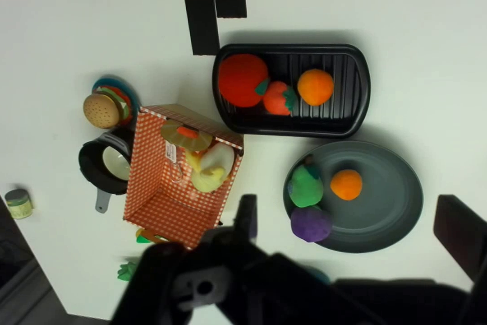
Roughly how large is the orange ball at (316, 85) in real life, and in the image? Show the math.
Real size ≈ 5.5 cm
Edges: (303, 99), (328, 73)
Size in pixels = sqrt((328 - 303)^2 + (99 - 73)^2) = 36 px
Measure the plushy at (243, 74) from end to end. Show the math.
Real size ≈ 8.1 cm
Edges: (243, 53), (243, 107)
Size in pixels = 107 - 53 = 54 px
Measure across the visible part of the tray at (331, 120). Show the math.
Real size ≈ 15.0 cm
Edges: (291, 44), (291, 135)
Size in pixels = 135 - 44 = 91 px
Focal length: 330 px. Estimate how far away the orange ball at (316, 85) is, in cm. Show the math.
Distance from the camera = focal length * real size / size in pixels = 330 * 5.5 / 36 = 50.4 cm
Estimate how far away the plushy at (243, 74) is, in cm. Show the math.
Distance from the camera = focal length * real size / size in pixels = 330 * 8.1 / 54 = 49.5 cm
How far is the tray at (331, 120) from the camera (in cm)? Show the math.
Distance from the camera = focal length * real size / size in pixels = 330 * 15.0 / 91 = 54.4 cm
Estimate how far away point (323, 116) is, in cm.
57.6
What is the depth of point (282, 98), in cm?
53.4
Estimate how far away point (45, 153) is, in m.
0.750
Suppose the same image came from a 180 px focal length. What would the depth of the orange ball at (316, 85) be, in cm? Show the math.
Distance from the camera = focal length * real size / size in pixels = 180 * 5.5 / 36 = 27.5 cm
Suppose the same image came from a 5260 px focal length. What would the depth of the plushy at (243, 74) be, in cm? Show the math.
Distance from the camera = focal length * real size / size in pixels = 5260 * 8.1 / 54 = 789.0 cm
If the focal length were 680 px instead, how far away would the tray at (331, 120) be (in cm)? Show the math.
Distance from the camera = focal length * real size / size in pixels = 680 * 15.0 / 91 = 112.1 cm
